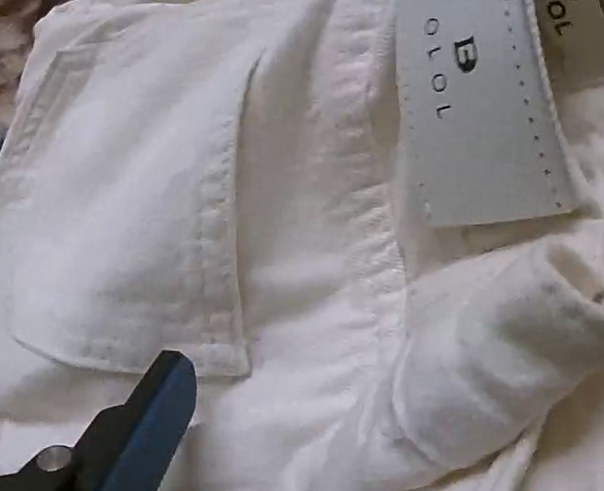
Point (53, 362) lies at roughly 13.8 centimetres from the camera.
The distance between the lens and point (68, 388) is 14.0 centimetres.
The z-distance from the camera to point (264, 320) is 14.7 centimetres.
